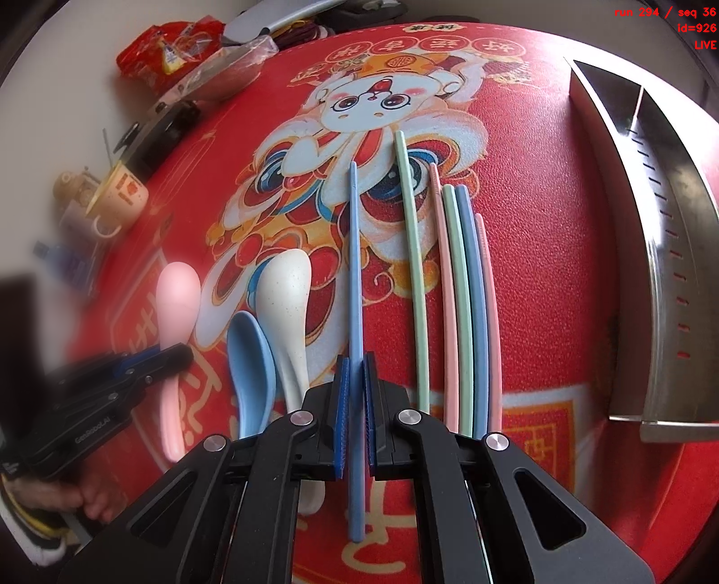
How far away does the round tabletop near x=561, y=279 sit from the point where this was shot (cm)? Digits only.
10.9
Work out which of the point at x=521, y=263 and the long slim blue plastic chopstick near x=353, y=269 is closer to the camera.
point at x=521, y=263
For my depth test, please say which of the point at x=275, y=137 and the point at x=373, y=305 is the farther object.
point at x=275, y=137
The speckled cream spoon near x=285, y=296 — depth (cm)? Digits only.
13.9
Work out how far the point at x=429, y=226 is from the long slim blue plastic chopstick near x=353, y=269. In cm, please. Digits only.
4.8
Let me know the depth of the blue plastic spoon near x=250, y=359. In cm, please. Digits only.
13.8
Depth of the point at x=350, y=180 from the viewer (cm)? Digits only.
17.6
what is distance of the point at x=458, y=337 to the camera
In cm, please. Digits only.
11.6
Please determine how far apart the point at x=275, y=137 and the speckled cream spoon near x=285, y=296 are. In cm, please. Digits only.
19.5
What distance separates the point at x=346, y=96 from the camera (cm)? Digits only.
22.9
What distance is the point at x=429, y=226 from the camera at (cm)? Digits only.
14.5
